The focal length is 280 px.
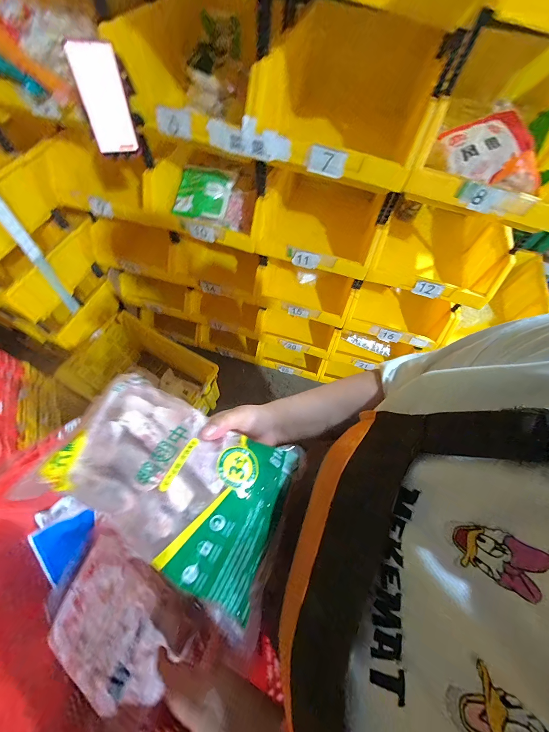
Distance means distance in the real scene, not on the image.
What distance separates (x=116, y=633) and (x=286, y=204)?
1.153m

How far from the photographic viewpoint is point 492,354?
0.239m

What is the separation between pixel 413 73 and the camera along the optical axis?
2.072ft

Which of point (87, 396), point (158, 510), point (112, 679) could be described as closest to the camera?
point (158, 510)

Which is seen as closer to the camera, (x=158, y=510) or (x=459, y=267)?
(x=158, y=510)

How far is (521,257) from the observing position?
112.8 cm

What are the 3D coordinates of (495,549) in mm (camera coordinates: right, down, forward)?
(128, 106, 161)

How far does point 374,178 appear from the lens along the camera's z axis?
0.588 meters

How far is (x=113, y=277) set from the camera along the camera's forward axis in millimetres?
1312

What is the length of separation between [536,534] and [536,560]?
0.013 meters

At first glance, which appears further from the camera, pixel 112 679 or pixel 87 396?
pixel 87 396

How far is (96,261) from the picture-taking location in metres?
1.139

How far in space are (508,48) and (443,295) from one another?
1.872 ft

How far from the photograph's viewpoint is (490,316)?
3.763ft

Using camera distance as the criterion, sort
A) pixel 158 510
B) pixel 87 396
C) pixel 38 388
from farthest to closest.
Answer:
pixel 87 396 → pixel 38 388 → pixel 158 510

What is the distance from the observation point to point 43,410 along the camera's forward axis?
3.545ft

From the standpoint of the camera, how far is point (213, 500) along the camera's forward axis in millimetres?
266

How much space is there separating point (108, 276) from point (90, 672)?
4.408ft

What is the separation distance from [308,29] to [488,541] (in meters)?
1.051

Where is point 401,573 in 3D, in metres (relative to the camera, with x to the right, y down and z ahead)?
(0.084, 0.138, 0.185)

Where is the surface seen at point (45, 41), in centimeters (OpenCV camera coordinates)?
(-47.6, -67.5, 57.9)

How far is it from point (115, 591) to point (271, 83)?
106.0 cm

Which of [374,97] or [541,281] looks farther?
[541,281]
